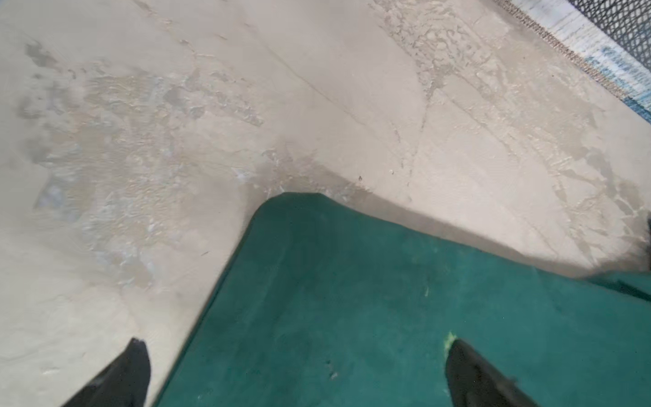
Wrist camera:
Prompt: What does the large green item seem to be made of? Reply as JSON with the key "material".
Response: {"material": "fabric"}

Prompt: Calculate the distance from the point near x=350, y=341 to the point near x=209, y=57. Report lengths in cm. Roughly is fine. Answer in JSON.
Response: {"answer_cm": 18}

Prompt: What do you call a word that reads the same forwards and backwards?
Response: It is called a palindrome.

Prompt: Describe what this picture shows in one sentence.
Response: A dark green piece of cloth lies on a worn, pale beige surface, with dark gripper tips at the bottom edge and part of a patterned item in the top right corner.

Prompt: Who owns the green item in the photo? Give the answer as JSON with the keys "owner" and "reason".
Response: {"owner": null, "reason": "The photo can't show who owns it, so I can't tell."}

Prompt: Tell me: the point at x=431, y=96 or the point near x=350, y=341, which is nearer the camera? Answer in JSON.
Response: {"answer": "point near x=350, y=341"}

